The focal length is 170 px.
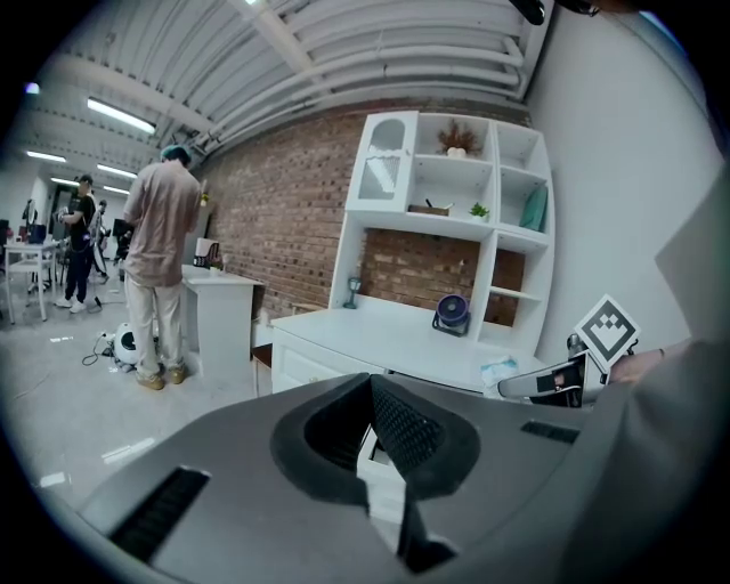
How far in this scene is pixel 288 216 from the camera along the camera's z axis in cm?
128.7

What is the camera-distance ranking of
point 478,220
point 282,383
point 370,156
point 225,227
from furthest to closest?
point 225,227 > point 370,156 > point 478,220 > point 282,383

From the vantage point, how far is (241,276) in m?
1.47

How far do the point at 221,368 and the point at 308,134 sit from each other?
7.120ft

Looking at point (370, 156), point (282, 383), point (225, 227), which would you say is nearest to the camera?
point (282, 383)

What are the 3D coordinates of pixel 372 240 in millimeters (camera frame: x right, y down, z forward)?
(30, -323, 1080)

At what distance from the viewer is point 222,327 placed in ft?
3.48

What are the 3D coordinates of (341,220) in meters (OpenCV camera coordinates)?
(-0.183, -0.488, 1.150)

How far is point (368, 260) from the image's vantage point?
1.09 m

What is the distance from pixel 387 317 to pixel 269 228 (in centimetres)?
126.5

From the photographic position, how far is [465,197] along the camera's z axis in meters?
0.85

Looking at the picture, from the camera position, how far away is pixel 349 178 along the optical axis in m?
1.12

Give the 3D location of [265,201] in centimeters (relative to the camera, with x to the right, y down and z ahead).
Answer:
(-95.8, -83.4, 137.0)

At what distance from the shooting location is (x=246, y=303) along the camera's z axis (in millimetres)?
1249

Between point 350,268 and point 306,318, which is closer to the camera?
point 306,318

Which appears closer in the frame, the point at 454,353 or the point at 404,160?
the point at 454,353

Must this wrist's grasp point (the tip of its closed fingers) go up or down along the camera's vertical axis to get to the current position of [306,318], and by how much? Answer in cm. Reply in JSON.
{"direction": "down", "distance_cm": 5.4}

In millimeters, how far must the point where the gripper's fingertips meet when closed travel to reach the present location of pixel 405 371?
322

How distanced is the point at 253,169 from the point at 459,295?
7.340ft

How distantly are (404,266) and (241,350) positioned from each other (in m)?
1.47

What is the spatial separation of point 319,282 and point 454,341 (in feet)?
3.06

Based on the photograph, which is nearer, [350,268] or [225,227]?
[350,268]

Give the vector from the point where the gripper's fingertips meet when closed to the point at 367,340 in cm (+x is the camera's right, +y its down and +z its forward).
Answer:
(-0.8, 10.5, 42.3)

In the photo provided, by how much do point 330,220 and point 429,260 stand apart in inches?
29.08

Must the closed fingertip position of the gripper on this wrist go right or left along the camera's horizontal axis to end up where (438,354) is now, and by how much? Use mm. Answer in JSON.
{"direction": "right", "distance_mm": 215}

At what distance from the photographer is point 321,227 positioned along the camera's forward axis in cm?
119.6

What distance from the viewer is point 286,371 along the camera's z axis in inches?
20.08
